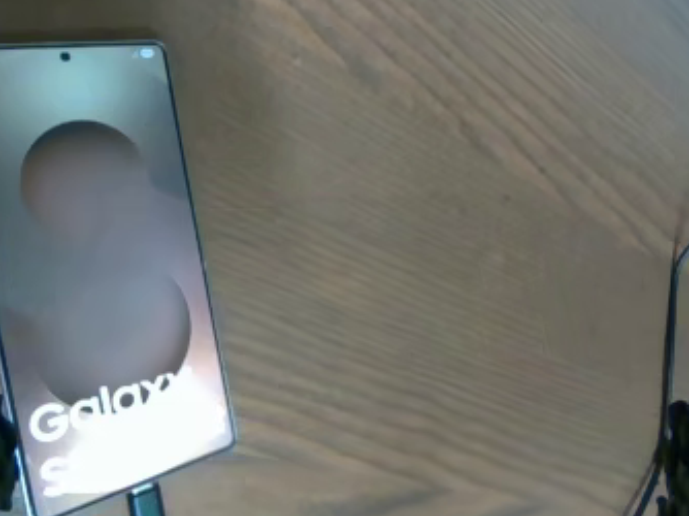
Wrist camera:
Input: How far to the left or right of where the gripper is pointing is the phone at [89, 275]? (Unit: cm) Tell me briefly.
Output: 9.1 cm to the left or so.
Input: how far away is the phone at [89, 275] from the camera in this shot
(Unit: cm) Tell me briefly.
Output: Estimated at 23.6 cm.
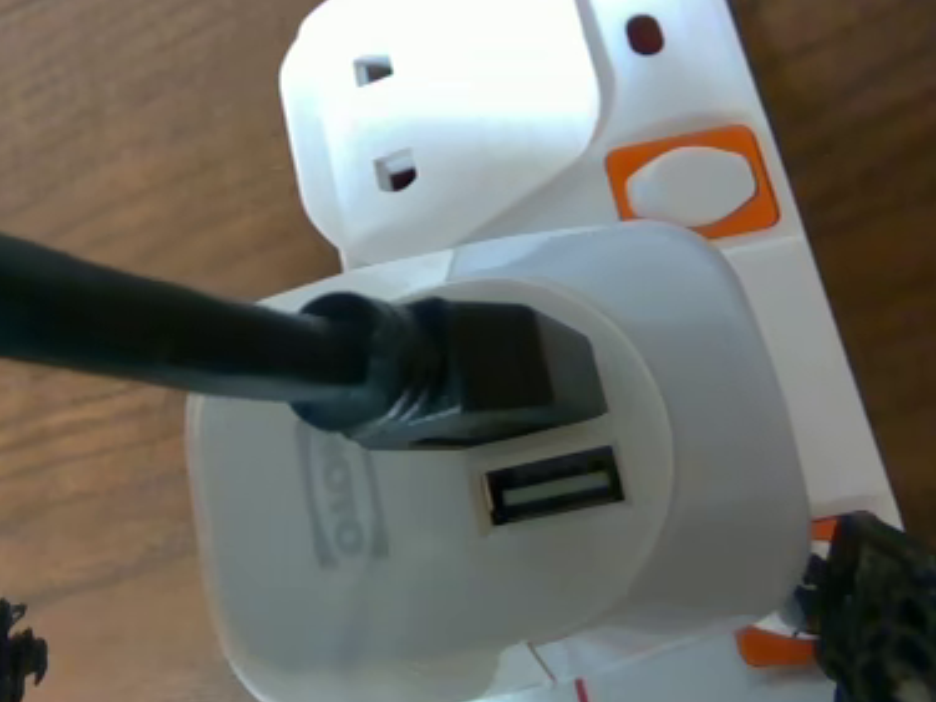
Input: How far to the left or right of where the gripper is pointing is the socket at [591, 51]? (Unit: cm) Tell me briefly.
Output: 2.9 cm to the right or so.
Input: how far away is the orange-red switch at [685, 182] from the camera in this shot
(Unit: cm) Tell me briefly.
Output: Estimated at 11.1 cm.
